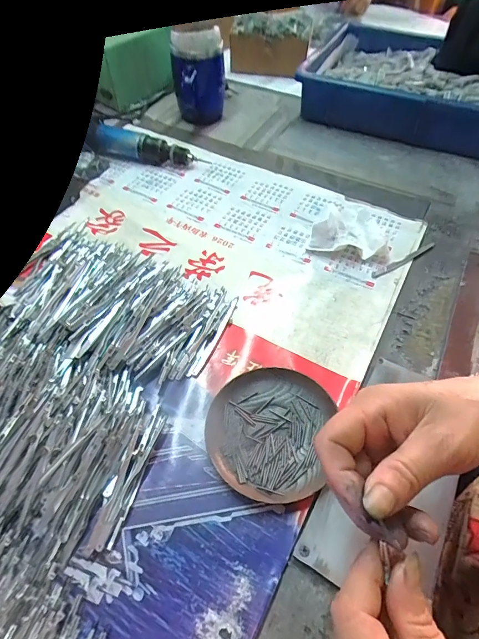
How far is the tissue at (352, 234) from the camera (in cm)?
46.3
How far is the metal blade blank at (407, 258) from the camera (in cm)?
43.9
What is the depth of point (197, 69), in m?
0.564
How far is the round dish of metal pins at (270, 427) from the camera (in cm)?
31.8
